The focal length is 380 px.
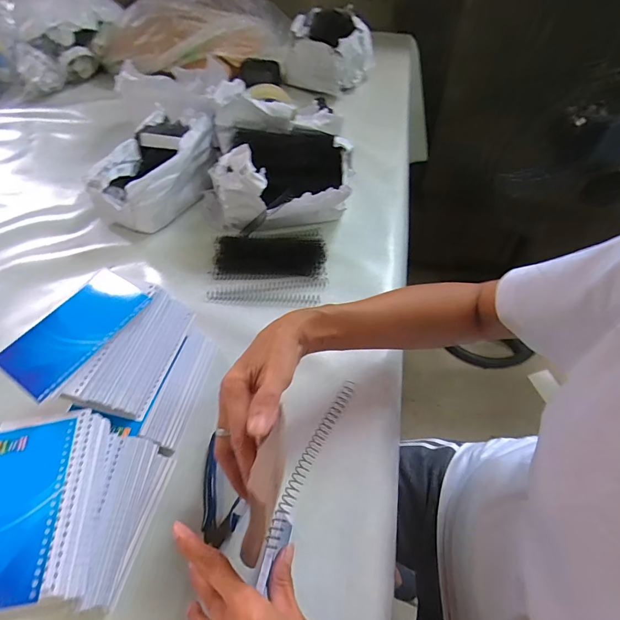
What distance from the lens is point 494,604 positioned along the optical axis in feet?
1.18

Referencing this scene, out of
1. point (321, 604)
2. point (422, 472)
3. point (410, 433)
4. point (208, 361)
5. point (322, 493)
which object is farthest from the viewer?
point (410, 433)

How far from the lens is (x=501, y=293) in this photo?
0.35 m

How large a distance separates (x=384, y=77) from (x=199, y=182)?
1.873ft

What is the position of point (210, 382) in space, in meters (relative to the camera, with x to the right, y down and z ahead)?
(-0.119, 0.087, 0.460)

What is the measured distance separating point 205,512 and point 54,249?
48.1 centimetres

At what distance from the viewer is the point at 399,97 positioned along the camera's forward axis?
94.7cm

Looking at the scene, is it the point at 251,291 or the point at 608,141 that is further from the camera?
the point at 608,141

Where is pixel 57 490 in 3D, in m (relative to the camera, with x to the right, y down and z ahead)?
(-0.197, 0.141, 0.299)

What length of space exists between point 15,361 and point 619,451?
18.69 inches

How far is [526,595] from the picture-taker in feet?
1.05

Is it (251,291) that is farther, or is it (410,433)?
(410,433)

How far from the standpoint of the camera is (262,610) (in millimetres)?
238

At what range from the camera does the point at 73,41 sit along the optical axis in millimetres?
848

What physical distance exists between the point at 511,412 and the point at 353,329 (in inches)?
47.30

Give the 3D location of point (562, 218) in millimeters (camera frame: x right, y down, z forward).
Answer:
(681, -246, 1035)

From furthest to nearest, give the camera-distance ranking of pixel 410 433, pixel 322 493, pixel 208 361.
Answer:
pixel 410 433 > pixel 208 361 > pixel 322 493

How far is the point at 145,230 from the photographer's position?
1.945 ft

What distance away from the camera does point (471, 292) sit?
1.327 feet

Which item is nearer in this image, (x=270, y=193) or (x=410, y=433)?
(x=270, y=193)

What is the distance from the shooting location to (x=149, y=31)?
85.1cm

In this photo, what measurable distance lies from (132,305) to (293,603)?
0.946 ft

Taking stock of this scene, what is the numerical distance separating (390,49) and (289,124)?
24.38 inches
